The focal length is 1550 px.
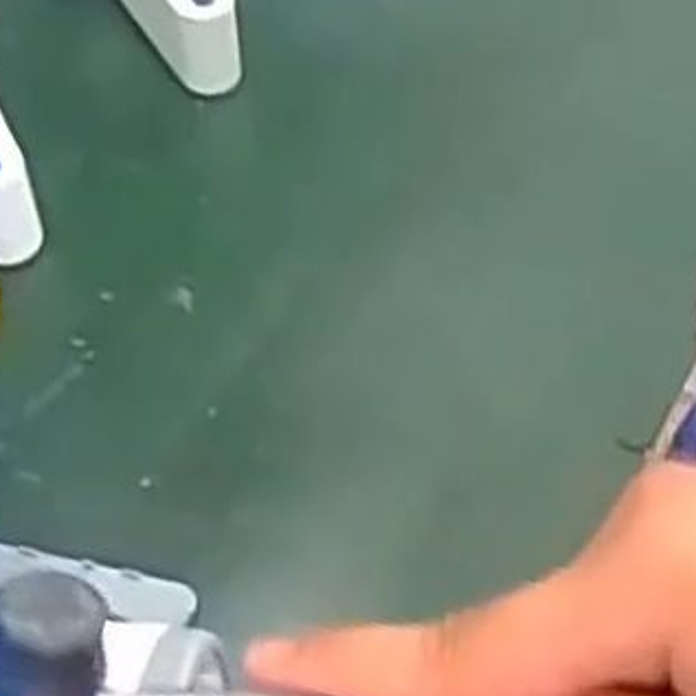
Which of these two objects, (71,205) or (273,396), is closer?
(273,396)

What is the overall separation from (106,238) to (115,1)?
14.0 centimetres

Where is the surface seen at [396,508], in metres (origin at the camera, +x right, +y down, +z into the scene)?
(0.014, 0.047, 0.454)

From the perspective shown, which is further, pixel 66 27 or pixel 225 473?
pixel 66 27

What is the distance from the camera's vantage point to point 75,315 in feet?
1.689

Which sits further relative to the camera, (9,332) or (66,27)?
(66,27)

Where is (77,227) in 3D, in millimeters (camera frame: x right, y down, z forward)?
(-97, -43, 551)

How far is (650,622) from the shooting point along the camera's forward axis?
29.1 centimetres

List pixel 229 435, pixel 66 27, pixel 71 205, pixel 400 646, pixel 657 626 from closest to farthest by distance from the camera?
pixel 657 626 → pixel 400 646 → pixel 229 435 → pixel 71 205 → pixel 66 27

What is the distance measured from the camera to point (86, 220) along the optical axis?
0.555 metres

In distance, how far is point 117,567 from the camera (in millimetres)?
432

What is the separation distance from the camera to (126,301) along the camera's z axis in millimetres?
520

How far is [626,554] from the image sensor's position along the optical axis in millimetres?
305

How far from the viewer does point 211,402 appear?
48.7 centimetres

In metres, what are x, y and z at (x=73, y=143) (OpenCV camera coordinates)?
(-0.105, -0.078, 0.587)

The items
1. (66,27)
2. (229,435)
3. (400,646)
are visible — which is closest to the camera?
(400,646)

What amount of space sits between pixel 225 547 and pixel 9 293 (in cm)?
14.0

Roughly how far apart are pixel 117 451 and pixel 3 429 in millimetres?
38

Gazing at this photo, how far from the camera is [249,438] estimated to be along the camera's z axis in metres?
0.474

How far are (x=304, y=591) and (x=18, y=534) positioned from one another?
0.289ft

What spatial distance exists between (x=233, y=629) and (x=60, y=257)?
0.564 feet

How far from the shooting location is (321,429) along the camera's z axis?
47.6 centimetres

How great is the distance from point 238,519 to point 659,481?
0.156 metres
